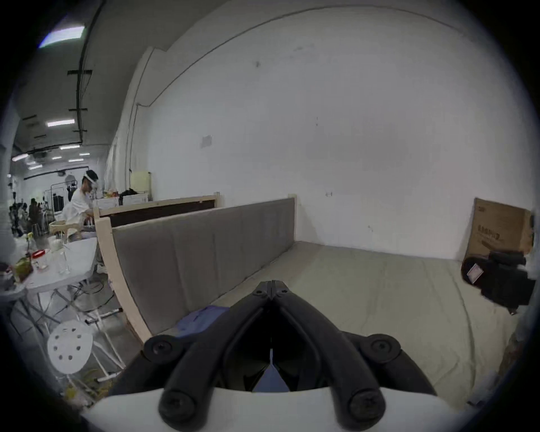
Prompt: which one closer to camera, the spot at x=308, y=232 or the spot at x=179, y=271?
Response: The spot at x=179, y=271 is closer.

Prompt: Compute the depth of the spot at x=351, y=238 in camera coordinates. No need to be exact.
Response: It's about 109 cm away.

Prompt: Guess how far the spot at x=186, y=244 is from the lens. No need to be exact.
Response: Roughly 46 cm from the viewpoint.

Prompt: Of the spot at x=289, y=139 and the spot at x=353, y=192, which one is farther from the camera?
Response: the spot at x=289, y=139

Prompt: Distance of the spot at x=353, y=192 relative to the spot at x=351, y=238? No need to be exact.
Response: 34 cm or so.

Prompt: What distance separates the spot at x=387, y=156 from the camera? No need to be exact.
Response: Roughly 87 cm from the viewpoint.

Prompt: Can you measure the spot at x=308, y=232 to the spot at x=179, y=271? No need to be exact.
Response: 102 cm

